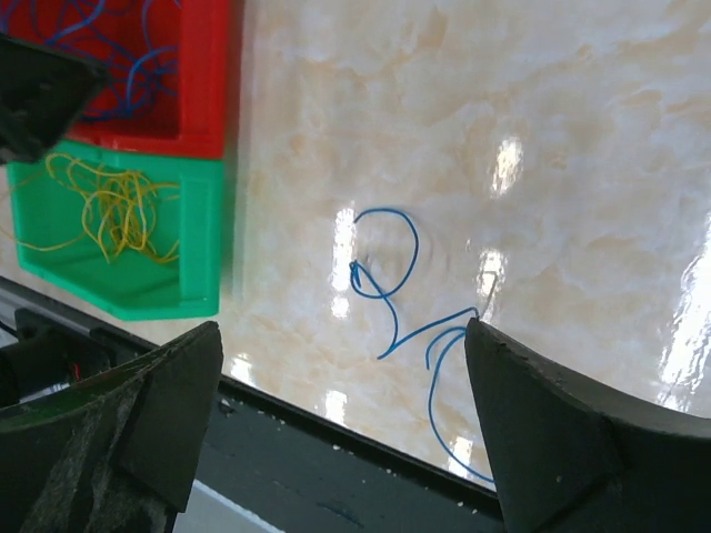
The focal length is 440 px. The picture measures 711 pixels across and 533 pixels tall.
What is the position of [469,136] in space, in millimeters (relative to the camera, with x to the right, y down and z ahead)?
(64, -75, 243)

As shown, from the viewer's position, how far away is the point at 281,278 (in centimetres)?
33.5

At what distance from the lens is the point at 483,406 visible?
0.423ft

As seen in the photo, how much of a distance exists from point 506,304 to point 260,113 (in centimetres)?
21.1

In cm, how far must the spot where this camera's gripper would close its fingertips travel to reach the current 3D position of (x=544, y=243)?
14.3

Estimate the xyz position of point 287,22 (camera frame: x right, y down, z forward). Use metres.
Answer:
(-0.044, -0.161, 0.281)

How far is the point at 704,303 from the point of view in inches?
8.19

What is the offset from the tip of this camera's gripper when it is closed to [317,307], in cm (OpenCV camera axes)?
(-2.5, 0.7, 17.6)

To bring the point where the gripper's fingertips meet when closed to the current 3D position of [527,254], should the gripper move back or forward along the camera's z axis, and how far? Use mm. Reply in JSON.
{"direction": "forward", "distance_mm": 94}

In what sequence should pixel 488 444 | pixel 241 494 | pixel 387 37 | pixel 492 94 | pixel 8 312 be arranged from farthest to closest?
pixel 8 312
pixel 241 494
pixel 387 37
pixel 492 94
pixel 488 444

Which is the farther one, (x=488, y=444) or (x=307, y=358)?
(x=307, y=358)

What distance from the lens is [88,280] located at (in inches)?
13.43

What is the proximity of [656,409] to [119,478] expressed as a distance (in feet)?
0.329

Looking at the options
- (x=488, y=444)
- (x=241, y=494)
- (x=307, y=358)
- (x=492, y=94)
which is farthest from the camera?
(x=241, y=494)

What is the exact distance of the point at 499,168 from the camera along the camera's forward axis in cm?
23.9

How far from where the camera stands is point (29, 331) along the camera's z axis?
54.4cm

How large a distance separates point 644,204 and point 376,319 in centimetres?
17.0

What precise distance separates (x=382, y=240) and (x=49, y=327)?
1.509 feet

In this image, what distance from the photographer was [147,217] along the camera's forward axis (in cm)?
38.4

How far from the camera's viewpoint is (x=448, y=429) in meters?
0.295

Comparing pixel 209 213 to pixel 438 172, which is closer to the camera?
pixel 438 172

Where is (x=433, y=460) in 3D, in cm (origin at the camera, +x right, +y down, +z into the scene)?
(5.5, 13.4, 30.7)

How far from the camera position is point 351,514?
0.352m

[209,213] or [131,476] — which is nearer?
[131,476]

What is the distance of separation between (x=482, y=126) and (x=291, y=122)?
0.426ft

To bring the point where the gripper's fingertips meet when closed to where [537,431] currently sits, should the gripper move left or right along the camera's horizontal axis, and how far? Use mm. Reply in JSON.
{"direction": "right", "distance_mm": 43}

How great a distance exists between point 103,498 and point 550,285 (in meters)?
0.227
